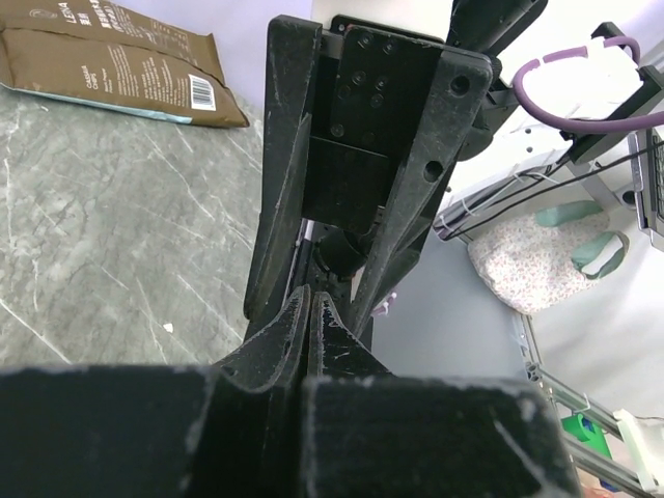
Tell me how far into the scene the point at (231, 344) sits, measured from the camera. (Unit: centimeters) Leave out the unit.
40.1
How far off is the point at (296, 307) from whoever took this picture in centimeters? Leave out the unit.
12.1
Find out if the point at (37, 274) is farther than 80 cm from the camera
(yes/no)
No.
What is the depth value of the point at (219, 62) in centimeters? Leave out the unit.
62.6
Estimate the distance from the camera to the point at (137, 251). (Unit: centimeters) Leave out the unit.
39.2
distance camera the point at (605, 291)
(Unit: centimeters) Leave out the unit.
114.9
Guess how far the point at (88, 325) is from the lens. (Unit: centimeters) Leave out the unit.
33.0
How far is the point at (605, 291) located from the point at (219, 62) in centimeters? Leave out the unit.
116.4
